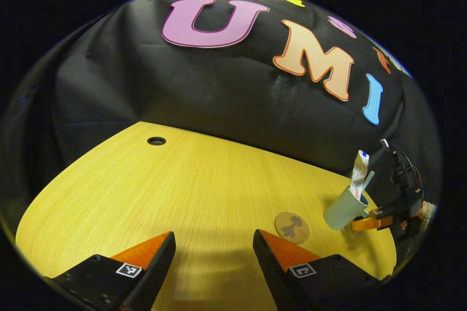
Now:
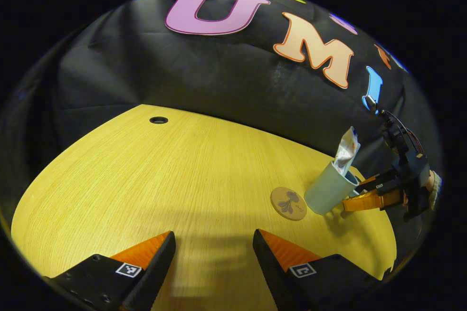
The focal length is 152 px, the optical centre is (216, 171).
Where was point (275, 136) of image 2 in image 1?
[276, 155]
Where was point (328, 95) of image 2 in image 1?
[328, 109]
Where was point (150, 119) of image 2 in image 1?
[148, 140]
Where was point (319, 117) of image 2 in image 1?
[320, 133]
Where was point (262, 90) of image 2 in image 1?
[262, 108]
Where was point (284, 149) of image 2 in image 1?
[284, 168]
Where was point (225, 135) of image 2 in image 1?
[224, 156]
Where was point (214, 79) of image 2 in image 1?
[213, 96]
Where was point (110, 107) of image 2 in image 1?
[108, 123]
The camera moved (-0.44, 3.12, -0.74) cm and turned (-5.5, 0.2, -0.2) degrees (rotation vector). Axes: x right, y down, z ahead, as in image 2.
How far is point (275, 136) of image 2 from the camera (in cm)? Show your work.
In image 1: (276, 155)
Lens distortion: too large to triangulate
Depth by eye ≈ 53.1 cm
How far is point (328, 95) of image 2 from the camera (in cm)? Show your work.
In image 1: (328, 109)
Lens distortion: too large to triangulate
Depth by eye ≈ 37.9 cm
